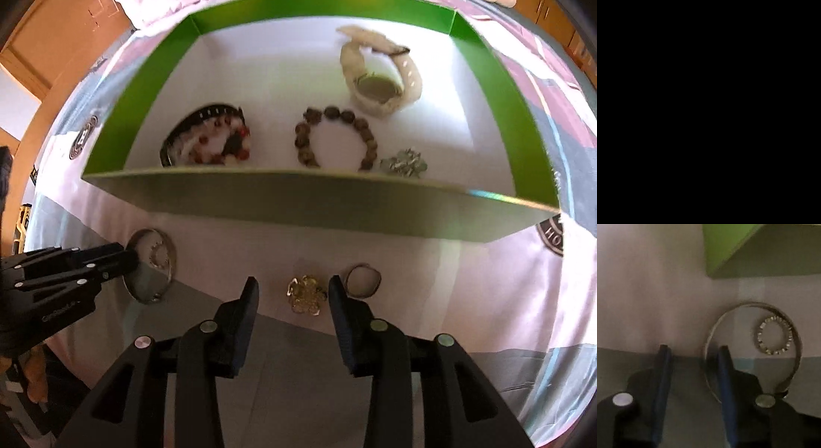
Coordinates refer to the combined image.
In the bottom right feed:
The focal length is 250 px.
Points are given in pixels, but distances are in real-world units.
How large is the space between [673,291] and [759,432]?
0.081m

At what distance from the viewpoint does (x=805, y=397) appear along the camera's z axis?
0.469 feet

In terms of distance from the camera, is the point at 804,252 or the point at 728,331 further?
the point at 728,331

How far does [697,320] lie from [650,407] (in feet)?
0.190

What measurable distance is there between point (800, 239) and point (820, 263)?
0.152 feet

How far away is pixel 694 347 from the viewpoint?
12.8cm

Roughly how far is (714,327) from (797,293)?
5.4 cm

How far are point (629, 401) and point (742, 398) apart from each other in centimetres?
3.9

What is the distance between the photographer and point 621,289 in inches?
4.68

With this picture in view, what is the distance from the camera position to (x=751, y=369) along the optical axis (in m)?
0.135

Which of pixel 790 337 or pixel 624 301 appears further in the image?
pixel 790 337

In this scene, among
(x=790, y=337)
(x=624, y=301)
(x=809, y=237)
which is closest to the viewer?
(x=809, y=237)

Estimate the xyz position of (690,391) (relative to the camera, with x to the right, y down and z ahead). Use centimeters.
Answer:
(-0.9, 2.9, 12.7)

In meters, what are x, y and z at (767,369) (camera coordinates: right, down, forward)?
(0.032, 0.019, 0.137)

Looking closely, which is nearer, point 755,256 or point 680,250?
point 755,256

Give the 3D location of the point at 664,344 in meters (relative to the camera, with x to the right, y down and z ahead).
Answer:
(-0.022, 0.004, 0.124)

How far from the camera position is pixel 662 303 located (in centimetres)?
12.4

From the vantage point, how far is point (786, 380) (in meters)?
0.140

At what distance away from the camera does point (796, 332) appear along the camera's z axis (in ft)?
0.458

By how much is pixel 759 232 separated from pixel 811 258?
48mm

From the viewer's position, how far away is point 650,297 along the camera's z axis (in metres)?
0.122

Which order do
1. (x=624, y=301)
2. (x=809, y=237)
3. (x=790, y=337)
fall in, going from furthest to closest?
(x=790, y=337), (x=624, y=301), (x=809, y=237)

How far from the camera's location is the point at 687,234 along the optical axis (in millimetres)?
126
